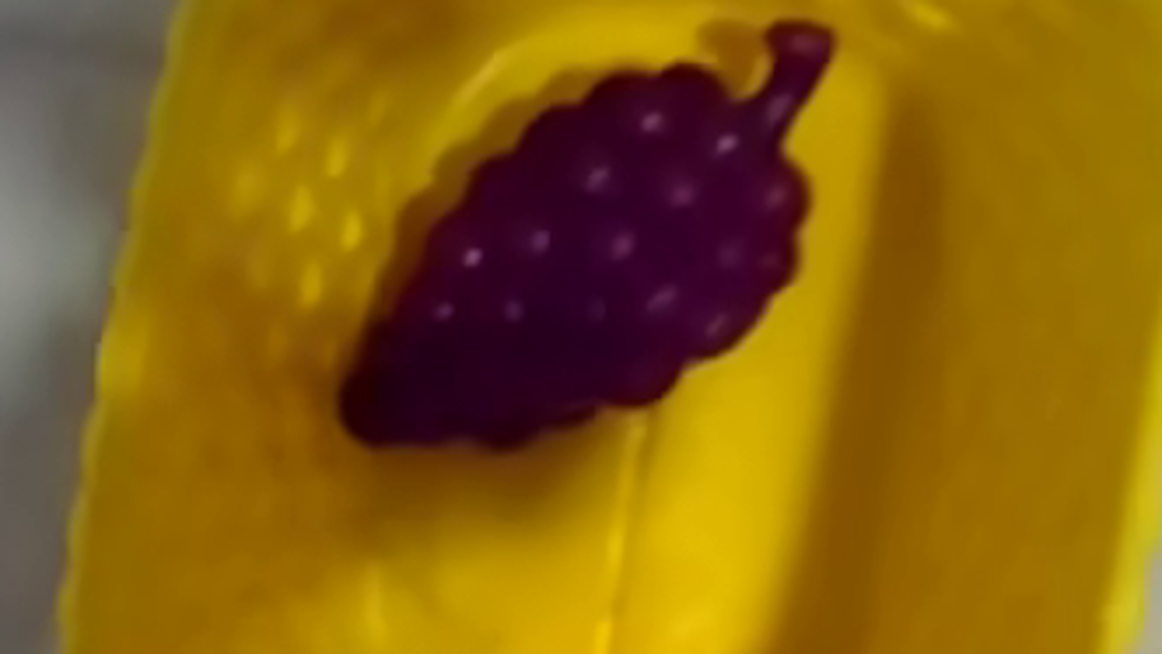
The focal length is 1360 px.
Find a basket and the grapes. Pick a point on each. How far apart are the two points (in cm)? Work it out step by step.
Basket: at (1086, 253), depth: about 26.3 cm
Grapes: at (593, 253), depth: about 27.7 cm
Difference in the image plane: about 9.9 cm
Depth difference = 27.7 - 26.3 = 1.4 cm
Straight-line distance = sqrt(difference in the image plane^2 + depth difference^2) = sqrt(9.9^2 + 1.4^2) = 10.0 cm
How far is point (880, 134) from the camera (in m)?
0.333
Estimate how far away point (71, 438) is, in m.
0.321
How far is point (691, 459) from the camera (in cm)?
33.4
